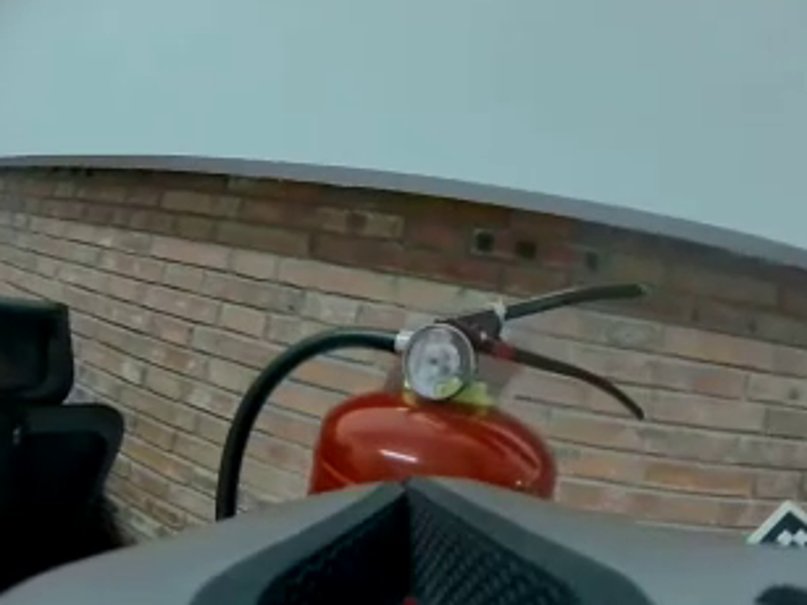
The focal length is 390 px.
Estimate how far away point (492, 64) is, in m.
0.599
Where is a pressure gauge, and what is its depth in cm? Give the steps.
Pixel: (437, 353)
Opposite edges: (438, 324), (438, 401)
Span in pixels = 401 - 324 = 77 px
Real span: about 3.7 cm
Depth = focal length * real span / span in pixels = 390 * 3.7 / 77 = 18.7 cm
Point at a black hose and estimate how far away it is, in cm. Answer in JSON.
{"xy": [337, 340], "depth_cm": 23.5}
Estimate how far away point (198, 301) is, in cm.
80.0
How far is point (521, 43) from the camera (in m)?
0.596
